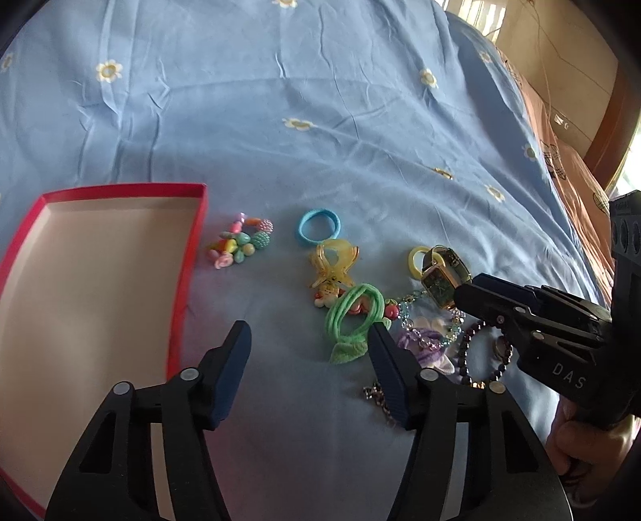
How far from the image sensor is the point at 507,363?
142 mm

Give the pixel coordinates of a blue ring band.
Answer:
(318, 226)

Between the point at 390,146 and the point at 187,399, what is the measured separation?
36.5cm

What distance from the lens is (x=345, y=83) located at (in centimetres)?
34.1

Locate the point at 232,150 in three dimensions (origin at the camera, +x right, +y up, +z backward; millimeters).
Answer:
(-84, 124, -242)

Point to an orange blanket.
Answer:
(577, 168)

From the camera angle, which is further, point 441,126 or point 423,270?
point 441,126

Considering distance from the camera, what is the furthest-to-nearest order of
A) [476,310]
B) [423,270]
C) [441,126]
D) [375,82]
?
[441,126]
[375,82]
[423,270]
[476,310]

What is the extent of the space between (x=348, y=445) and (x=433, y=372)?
3.02 inches

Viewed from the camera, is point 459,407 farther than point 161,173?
No

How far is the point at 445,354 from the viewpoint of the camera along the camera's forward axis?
0.153 m

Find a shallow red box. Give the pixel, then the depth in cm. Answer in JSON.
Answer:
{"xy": [198, 223], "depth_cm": 17.1}

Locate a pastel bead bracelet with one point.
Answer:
(240, 239)

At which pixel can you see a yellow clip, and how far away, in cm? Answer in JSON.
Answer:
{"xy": [334, 262], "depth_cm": 16.3}

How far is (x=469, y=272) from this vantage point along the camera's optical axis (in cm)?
19.1

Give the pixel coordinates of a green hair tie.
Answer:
(352, 318)

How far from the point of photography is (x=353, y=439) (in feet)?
0.369

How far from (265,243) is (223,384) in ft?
0.418

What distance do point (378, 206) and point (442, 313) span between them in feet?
0.374

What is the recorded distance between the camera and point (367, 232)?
0.209 meters

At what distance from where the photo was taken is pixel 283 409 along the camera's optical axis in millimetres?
120

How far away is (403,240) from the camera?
8.30 inches

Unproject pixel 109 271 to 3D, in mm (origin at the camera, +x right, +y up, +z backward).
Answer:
(-154, -6, -145)
